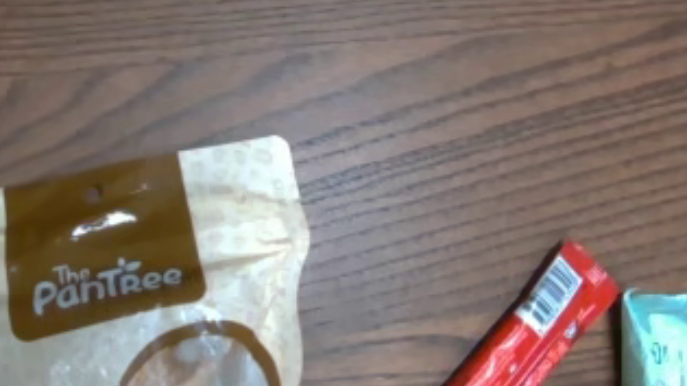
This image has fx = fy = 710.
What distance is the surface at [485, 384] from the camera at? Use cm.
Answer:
29.2 centimeters.
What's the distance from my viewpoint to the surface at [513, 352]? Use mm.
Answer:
296 millimeters.
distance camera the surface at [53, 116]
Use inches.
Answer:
10.9 inches.
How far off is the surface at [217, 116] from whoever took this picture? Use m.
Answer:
0.292 meters.
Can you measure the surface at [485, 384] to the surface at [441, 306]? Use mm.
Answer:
37 millimeters.
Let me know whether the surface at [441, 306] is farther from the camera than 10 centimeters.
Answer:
Yes.
